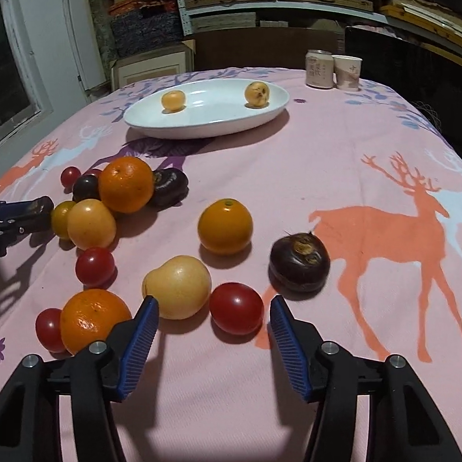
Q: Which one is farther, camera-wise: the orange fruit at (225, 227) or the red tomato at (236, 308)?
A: orange fruit
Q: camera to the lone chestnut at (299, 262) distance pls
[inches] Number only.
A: 5.4
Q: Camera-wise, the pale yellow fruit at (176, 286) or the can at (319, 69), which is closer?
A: pale yellow fruit
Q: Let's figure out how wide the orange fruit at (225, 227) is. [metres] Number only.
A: 0.037
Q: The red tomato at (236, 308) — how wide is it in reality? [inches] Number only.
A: 1.2
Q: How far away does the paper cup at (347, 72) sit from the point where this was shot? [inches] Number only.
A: 15.2
